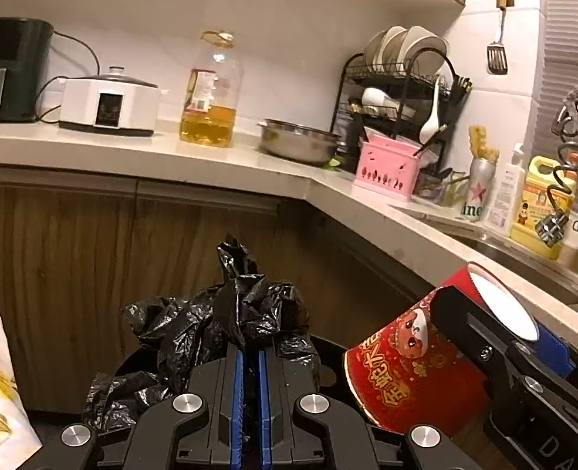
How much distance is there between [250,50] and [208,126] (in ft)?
1.304

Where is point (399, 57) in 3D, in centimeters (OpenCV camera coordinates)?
(35.3, -54.5, 97.2)

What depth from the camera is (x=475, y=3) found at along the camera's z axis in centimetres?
93.4

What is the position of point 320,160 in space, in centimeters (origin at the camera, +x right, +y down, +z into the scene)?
(10.0, -23.2, 109.5)

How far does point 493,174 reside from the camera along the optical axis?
87.8cm

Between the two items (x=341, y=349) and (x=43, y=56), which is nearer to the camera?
(x=341, y=349)

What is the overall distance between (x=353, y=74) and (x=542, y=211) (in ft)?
2.792

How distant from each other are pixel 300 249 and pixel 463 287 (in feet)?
2.091

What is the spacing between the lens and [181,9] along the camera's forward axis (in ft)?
3.207

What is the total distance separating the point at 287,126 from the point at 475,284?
0.981 m

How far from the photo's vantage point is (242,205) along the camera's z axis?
71.3cm

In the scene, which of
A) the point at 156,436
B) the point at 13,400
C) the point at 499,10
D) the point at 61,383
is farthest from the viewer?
the point at 499,10

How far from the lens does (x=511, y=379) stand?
8.1cm

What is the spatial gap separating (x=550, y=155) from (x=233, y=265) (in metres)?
0.998

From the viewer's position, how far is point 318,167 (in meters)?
1.119

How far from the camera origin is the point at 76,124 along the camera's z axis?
737mm

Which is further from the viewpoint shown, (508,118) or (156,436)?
(508,118)

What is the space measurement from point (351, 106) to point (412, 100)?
241 mm

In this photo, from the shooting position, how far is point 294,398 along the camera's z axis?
0.083m

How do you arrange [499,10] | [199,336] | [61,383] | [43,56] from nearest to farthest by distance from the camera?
[199,336] → [61,383] → [43,56] → [499,10]

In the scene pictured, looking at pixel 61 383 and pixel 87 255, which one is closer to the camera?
pixel 87 255

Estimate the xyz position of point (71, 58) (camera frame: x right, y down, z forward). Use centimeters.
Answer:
(-67.2, -57.6, 88.4)

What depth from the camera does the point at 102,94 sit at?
2.355 ft
